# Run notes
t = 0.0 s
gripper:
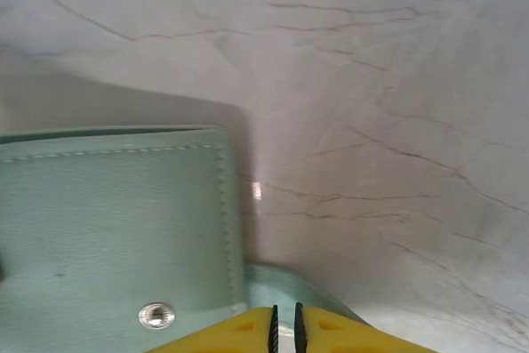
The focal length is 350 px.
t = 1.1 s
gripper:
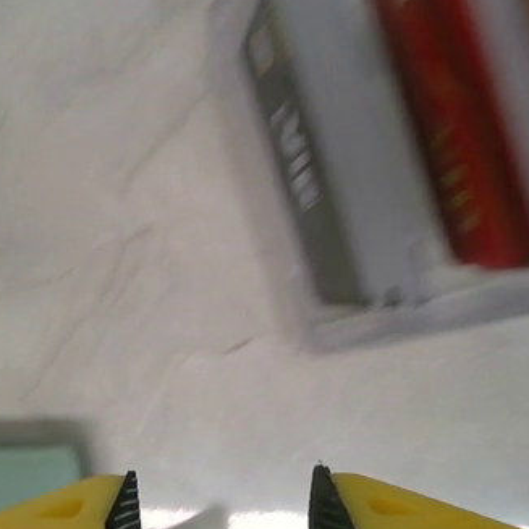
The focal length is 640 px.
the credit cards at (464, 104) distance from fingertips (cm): 10.7
